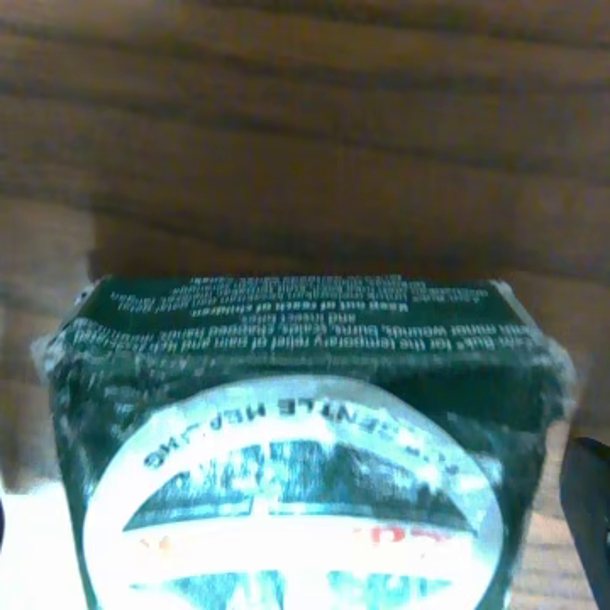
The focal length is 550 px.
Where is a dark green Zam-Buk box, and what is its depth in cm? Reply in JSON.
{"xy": [302, 417], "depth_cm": 6.3}
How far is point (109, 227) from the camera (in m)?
0.082
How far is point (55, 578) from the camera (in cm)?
11.2
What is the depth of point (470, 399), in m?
0.064
